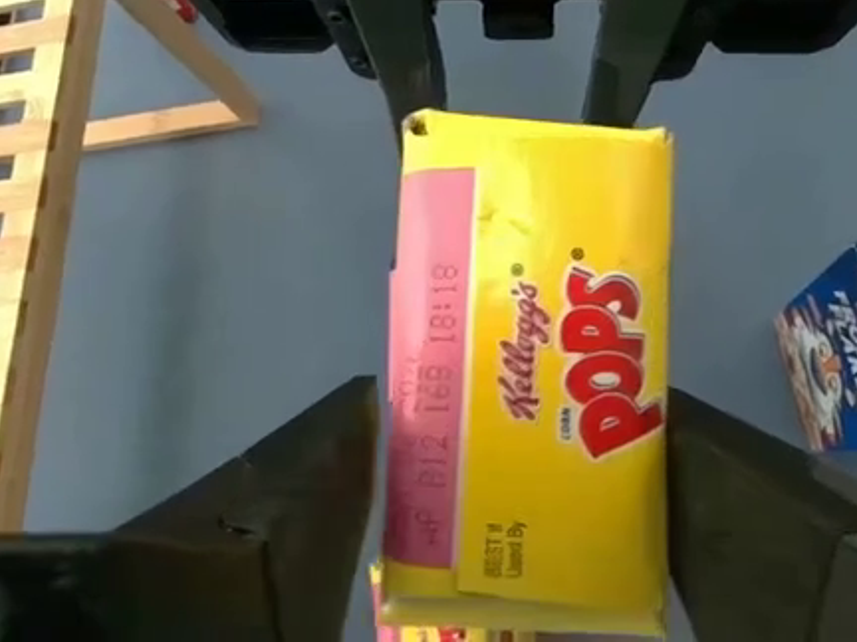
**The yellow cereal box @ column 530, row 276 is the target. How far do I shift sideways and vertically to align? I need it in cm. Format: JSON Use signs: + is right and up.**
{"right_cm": 0.2, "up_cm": 2.7}

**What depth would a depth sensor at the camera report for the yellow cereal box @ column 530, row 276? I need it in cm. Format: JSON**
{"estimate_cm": 9.0}

